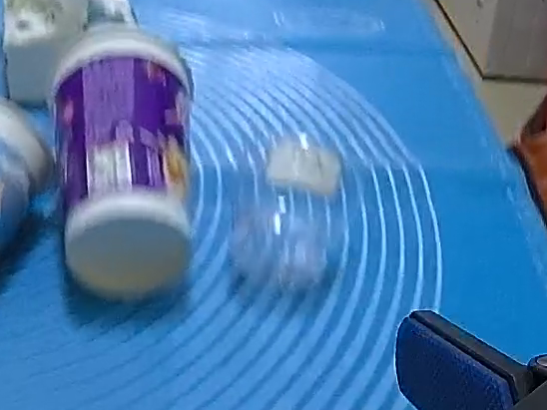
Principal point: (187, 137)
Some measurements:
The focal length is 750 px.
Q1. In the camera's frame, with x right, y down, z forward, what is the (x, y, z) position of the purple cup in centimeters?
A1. (-2.1, 0.2, 32.6)

